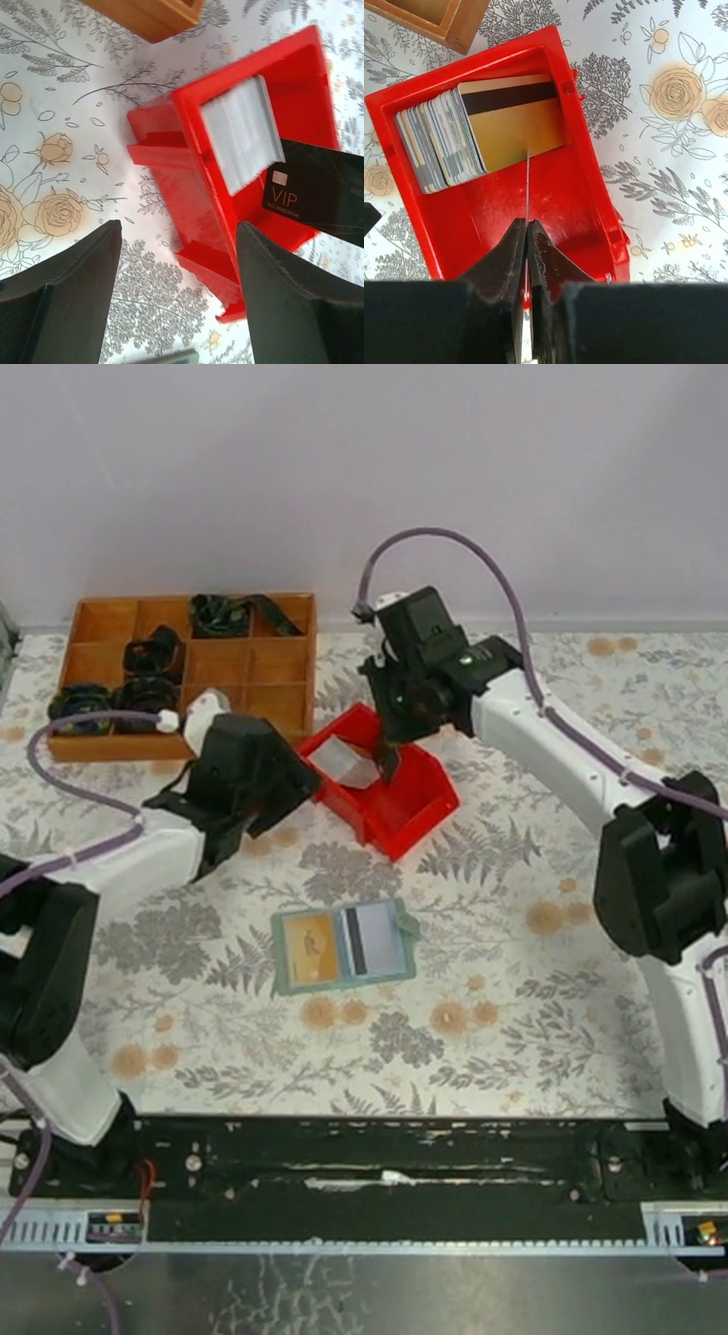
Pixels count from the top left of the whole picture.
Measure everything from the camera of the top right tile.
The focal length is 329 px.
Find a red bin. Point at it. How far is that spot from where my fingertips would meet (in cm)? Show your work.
Where the fingertips would meet: at (526, 226), depth ≈ 14.9 cm
Red bin: at (568, 197), depth ≈ 26.6 cm
Forward = object depth - fingertip depth = 26.6 - 14.9 = 11.7 cm
Right of the fingertips ≈ 3.3 cm
Down from the fingertips ≈ -0.9 cm
Distance = √(forward² + right² + down²) = √(11.7² + 3.3² + (-0.9)²) = 12.2 cm
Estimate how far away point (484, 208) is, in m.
0.271
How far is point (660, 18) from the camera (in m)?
0.240
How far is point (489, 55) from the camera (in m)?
0.182
